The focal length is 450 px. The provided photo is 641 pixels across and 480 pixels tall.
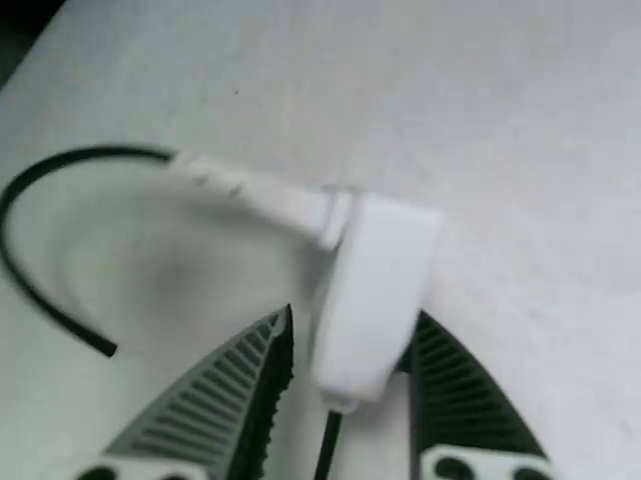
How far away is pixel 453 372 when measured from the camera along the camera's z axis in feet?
0.33

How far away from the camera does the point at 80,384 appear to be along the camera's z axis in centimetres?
16.8

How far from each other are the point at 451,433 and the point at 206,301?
9.3 centimetres

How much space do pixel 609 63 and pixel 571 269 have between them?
53 millimetres

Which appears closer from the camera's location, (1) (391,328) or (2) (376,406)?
(1) (391,328)

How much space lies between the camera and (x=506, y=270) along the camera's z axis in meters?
0.12

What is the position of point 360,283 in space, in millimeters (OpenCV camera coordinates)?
(9, 10, 101)

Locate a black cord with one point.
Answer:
(10,257)

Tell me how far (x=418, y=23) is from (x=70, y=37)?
0.464 ft

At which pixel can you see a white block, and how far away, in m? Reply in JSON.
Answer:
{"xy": [376, 259], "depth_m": 0.100}

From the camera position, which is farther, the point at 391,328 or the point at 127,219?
the point at 127,219

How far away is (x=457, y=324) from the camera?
0.12 m

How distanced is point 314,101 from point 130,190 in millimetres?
77

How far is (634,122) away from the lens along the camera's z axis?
11.2cm

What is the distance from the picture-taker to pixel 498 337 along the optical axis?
0.12 meters

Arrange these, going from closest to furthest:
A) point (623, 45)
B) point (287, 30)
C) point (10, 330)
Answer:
1. point (623, 45)
2. point (287, 30)
3. point (10, 330)

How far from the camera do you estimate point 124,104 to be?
0.563 feet

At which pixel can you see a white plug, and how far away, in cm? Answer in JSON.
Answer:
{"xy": [256, 195], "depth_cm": 10.8}

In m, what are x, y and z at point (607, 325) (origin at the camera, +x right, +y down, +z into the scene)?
(0.070, 0.021, 0.111)

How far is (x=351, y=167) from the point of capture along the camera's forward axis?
138 mm
